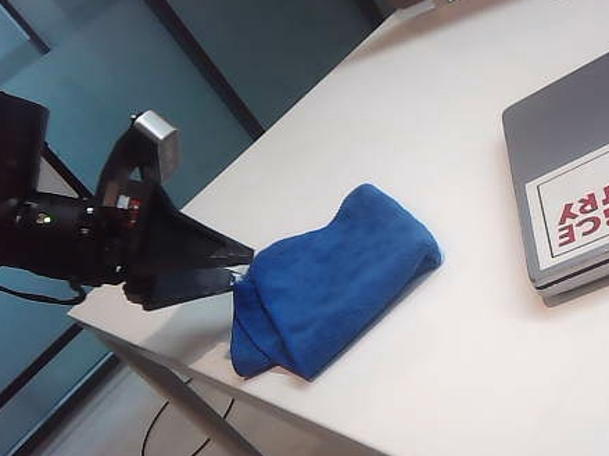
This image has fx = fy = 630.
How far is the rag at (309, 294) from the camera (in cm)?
46.2
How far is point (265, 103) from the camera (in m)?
3.148
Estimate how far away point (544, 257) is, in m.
0.321
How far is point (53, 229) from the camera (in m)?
0.422
